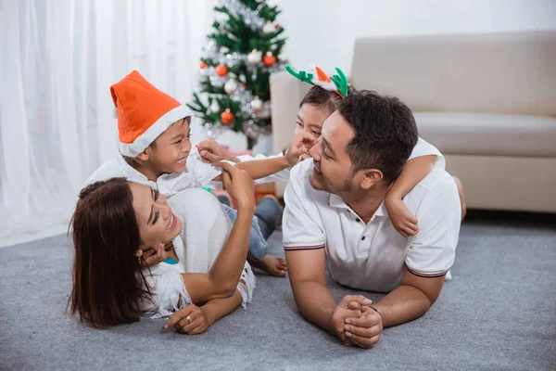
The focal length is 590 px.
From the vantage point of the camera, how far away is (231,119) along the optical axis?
3494mm

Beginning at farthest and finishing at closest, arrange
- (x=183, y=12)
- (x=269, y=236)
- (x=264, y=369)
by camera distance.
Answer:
1. (x=183, y=12)
2. (x=269, y=236)
3. (x=264, y=369)

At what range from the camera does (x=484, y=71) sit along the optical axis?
328 cm

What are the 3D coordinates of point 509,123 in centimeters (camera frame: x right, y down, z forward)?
(108, -29, 274)

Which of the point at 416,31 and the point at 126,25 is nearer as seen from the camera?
the point at 126,25

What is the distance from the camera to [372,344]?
134 cm

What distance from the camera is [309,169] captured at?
1.64 meters

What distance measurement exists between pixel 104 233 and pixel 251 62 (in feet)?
7.11

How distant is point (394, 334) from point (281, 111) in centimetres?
175

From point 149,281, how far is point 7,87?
5.07 feet

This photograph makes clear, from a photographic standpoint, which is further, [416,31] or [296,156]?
[416,31]

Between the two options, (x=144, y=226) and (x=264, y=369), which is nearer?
(x=264, y=369)

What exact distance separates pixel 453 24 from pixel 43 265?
10.3 feet

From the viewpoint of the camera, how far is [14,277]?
1.95 metres

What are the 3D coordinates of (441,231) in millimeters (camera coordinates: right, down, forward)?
(407, 114, 1462)

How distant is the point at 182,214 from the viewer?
166cm

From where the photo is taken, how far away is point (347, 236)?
158cm

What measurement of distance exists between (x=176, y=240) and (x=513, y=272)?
1.19 metres

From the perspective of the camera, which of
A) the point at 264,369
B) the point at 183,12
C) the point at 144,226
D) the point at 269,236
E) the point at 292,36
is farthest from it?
the point at 292,36

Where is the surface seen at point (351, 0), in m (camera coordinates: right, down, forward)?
(0.54, -1.35, 4.28)

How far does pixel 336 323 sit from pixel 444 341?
0.29 m

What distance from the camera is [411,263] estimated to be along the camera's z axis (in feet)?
4.91

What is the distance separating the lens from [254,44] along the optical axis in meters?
3.42
